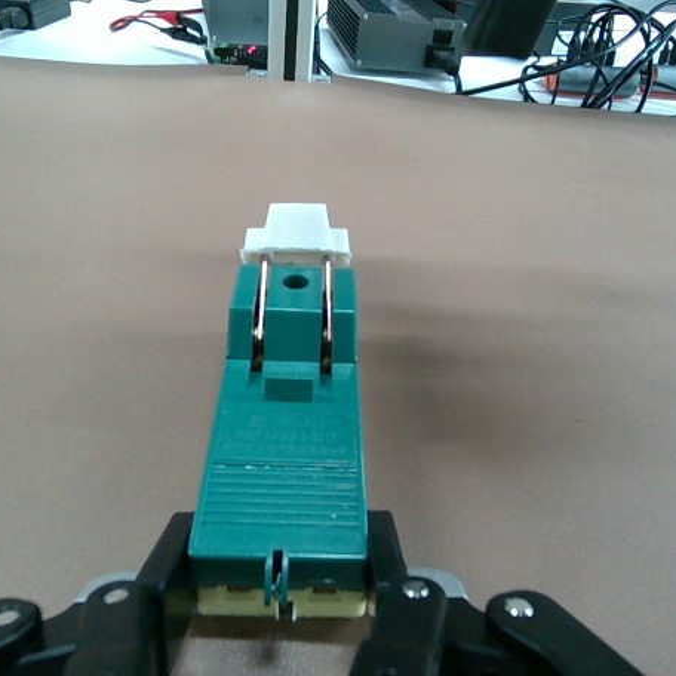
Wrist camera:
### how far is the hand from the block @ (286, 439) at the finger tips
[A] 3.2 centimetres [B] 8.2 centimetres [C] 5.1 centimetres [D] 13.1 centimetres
[A] 3.2 centimetres

